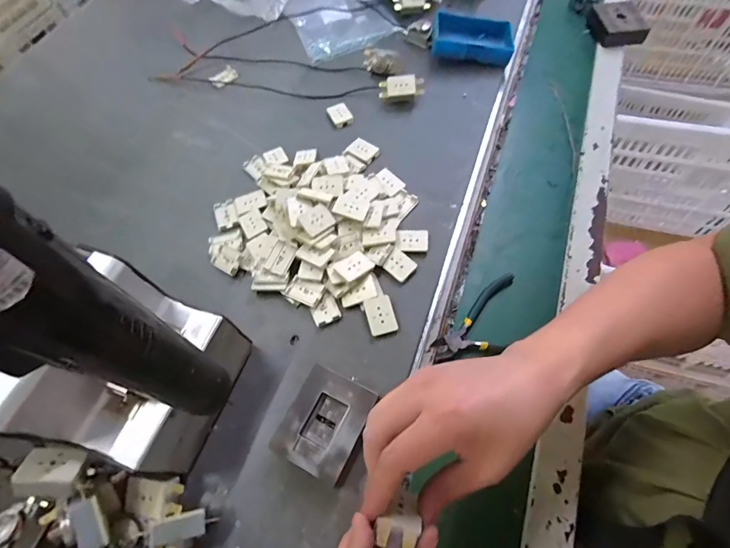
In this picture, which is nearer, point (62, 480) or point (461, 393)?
point (461, 393)

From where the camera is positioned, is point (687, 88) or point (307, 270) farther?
point (687, 88)

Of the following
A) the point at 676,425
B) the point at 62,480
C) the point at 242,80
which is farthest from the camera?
the point at 242,80

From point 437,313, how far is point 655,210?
0.754 m

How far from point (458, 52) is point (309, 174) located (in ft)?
0.939

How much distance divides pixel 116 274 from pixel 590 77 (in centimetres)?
65.9

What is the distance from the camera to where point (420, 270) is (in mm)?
413

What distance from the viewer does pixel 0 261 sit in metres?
0.109

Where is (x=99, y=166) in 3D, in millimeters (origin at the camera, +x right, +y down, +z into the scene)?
(-359, -145, 522)

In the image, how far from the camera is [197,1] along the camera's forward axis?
0.647 meters

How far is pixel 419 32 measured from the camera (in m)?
0.576

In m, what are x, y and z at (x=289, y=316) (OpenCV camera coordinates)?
(-0.079, 0.044, 0.403)

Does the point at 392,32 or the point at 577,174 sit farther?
the point at 392,32

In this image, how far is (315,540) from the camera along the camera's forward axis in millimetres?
308

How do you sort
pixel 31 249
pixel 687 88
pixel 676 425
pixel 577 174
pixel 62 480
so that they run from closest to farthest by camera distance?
1. pixel 31 249
2. pixel 62 480
3. pixel 676 425
4. pixel 577 174
5. pixel 687 88

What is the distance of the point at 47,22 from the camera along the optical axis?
4.897ft

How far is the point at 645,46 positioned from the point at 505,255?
3.519 ft

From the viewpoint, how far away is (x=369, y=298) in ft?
1.292

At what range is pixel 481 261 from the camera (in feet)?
1.511

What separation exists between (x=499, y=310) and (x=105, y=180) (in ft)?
1.715

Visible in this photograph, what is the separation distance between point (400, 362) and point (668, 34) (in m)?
1.277

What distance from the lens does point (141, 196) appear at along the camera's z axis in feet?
1.627

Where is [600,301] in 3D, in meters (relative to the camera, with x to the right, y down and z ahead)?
(0.173, 0.021, 0.284)
